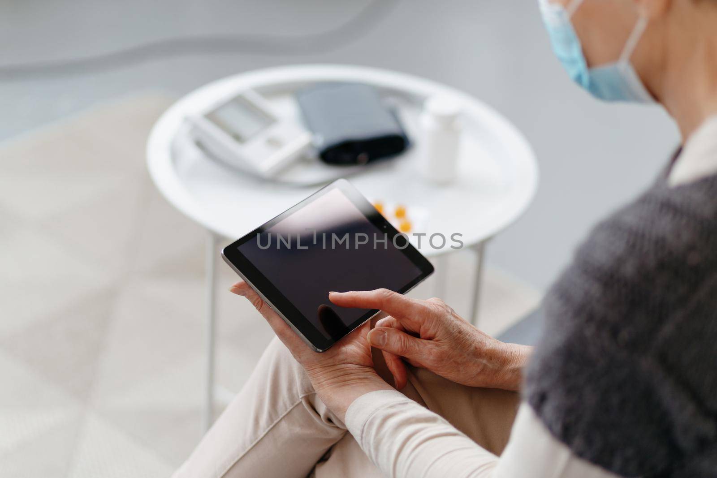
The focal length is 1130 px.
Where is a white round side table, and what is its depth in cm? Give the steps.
Location: (394, 179)
Endpoints: (153, 179), (534, 165)
Size in the image = √((534 - 153)² + (179 - 165)²) = 381 px
Physical size ≈ 44.2 cm
Depth = focal length · physical size / size in the image = 1130 · 44.2 / 381 = 131.1 cm
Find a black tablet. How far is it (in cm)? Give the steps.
Location: (325, 261)
Endpoints: (239, 273), (419, 252)
Size in the image = √((419 - 239)² + (273 - 252)²) = 181 px
Physical size ≈ 17.0 cm
Depth = focal length · physical size / size in the image = 1130 · 17.0 / 181 = 106.1 cm
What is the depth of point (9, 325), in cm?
145.2
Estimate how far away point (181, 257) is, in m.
1.605
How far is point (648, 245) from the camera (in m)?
0.799
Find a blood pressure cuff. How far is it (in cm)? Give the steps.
Location: (351, 122)
Endpoints: (296, 95), (403, 150)
Size in the image = √((403 - 296)² + (150 - 95)²) = 120 px
Physical size ≈ 14.2 cm
Depth = focal length · physical size / size in the image = 1130 · 14.2 / 120 = 133.7 cm
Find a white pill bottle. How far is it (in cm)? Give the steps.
Location: (439, 139)
Endpoints: (437, 183), (442, 95)
Size in the image = √((442 - 437)² + (183 - 95)²) = 88 px
Physical size ≈ 10.1 cm
Depth = focal length · physical size / size in the image = 1130 · 10.1 / 88 = 129.7 cm
